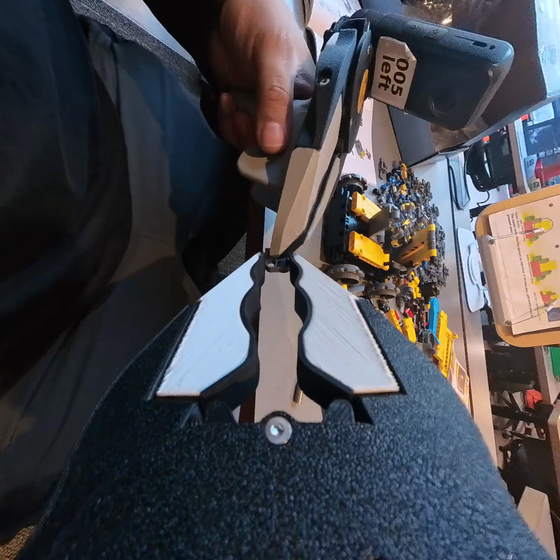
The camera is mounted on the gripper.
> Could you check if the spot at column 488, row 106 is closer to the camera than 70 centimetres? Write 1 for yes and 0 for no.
1
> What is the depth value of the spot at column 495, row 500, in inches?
approximately 1.8 inches
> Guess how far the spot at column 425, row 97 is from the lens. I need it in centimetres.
approximately 16.5 centimetres
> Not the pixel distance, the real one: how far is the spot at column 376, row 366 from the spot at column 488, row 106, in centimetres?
approximately 57.9 centimetres
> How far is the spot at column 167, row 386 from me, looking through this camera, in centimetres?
approximately 6.4 centimetres
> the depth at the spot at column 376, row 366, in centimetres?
approximately 7.1 centimetres
